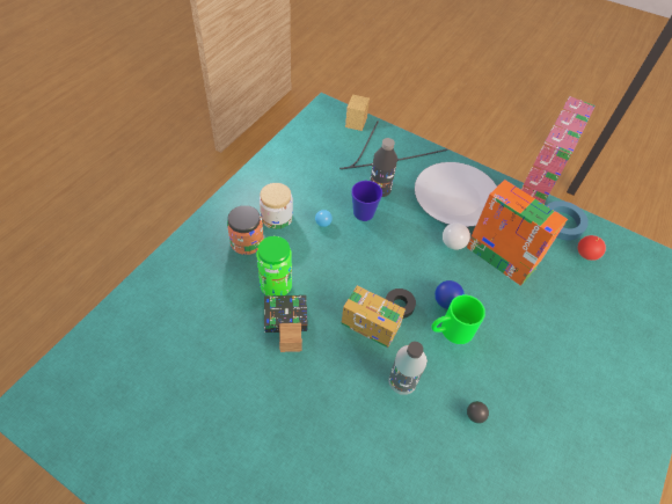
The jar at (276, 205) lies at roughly 1.30 m from the camera.
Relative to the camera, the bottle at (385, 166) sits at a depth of 1.36 m.
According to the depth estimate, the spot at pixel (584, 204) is 2.52 m from the camera.
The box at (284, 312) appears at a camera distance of 1.19 m.
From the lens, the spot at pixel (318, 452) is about 1.06 m away.
